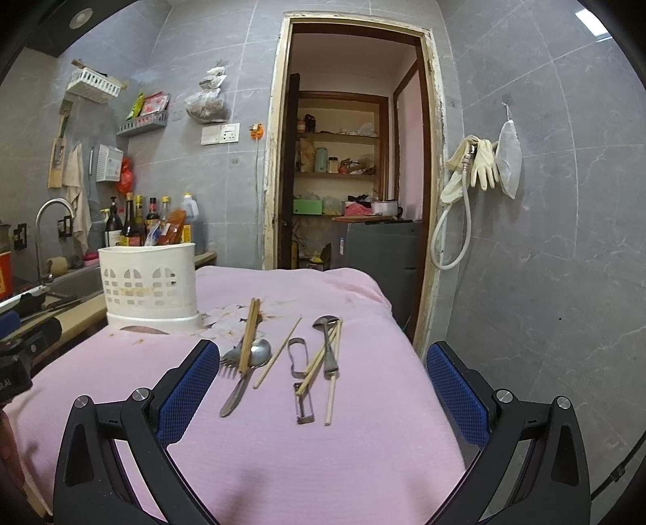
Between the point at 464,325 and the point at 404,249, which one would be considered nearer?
the point at 464,325

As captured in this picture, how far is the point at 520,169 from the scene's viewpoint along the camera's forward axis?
545mm

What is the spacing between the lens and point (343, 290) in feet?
1.741

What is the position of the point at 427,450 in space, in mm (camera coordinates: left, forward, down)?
(-87, 148, 146)

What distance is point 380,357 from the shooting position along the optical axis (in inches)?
11.42

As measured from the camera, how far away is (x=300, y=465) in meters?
0.141

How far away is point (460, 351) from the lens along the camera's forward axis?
91.6 centimetres

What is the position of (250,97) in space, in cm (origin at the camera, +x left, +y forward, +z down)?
(29.6, 83.5, -72.9)

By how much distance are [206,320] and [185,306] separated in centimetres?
5.5

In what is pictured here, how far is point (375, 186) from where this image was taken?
2.199 m

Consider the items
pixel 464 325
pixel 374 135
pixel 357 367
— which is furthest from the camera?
pixel 374 135

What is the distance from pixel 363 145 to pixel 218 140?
1.657 metres

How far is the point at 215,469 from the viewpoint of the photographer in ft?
0.414

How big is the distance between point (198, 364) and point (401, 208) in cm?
197.1

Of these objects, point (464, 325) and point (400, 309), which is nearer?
point (464, 325)

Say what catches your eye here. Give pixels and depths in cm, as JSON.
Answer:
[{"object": "white perforated utensil holder", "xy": [148, 289], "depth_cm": 29.8}, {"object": "doorway", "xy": [351, 162], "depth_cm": 214.0}, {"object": "hose", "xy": [464, 188], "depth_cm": 77.8}, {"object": "spoon", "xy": [260, 351], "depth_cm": 28.6}, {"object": "fork", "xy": [229, 358], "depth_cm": 27.8}, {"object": "pink cloth-covered table", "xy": [363, 465], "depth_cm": 14.2}]

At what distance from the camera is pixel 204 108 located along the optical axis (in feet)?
2.480

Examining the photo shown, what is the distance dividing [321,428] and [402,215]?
6.229 ft
